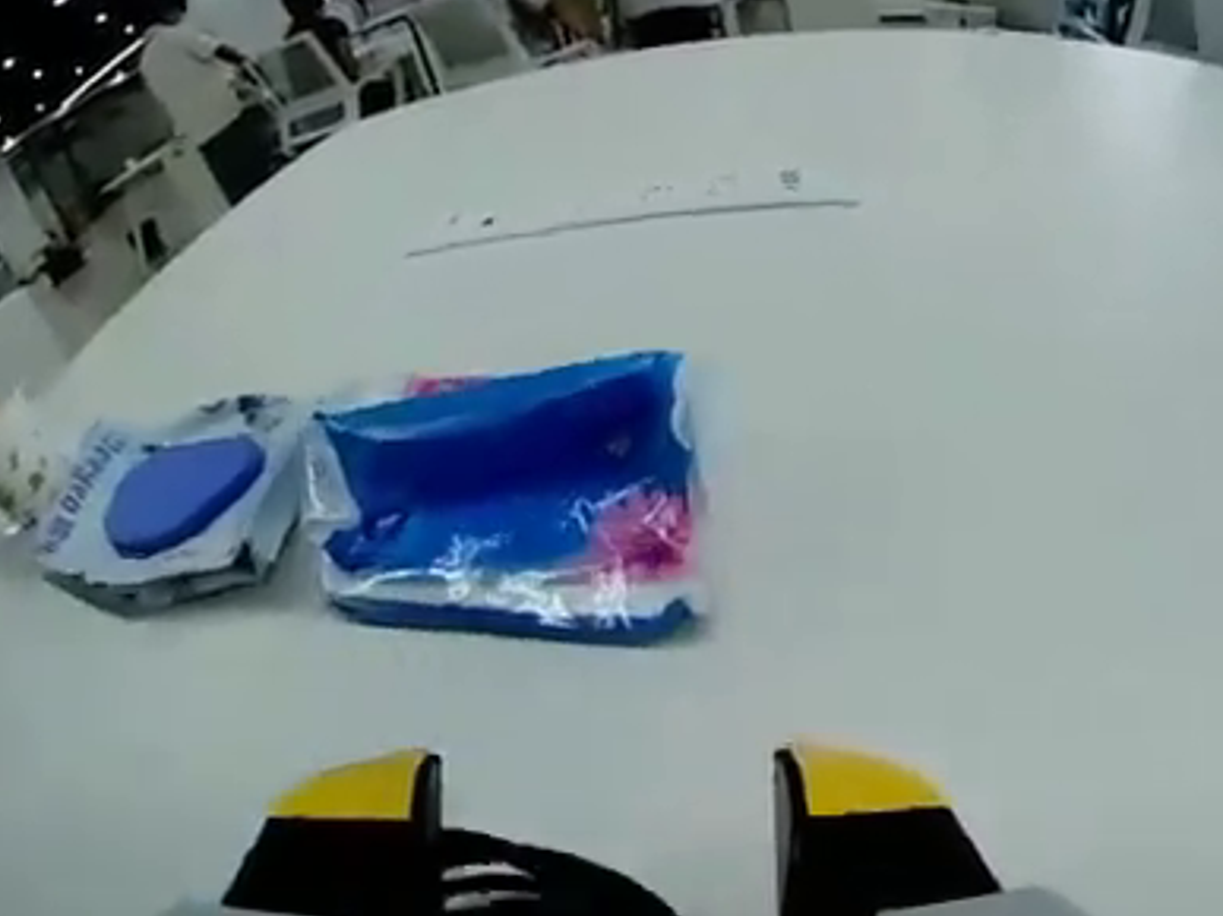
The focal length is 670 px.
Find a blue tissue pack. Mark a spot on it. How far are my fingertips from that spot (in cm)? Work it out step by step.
Where the fingertips would meet: at (657, 749), depth ~ 12.8 cm
Blue tissue pack: at (516, 494), depth ~ 21.5 cm
Forward = object depth - fingertip depth = 21.5 - 12.8 = 8.7 cm
Right of the fingertips ~ -3.9 cm
Down from the fingertips ~ -5.0 cm
Straight-line distance = sqrt(forward**2 + right**2 + down**2) = sqrt(8.7**2 + (-3.9)**2 + (-5.0)**2) = 10.8 cm
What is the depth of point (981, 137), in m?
0.379
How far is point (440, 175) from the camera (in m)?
0.548
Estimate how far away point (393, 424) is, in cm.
21.7
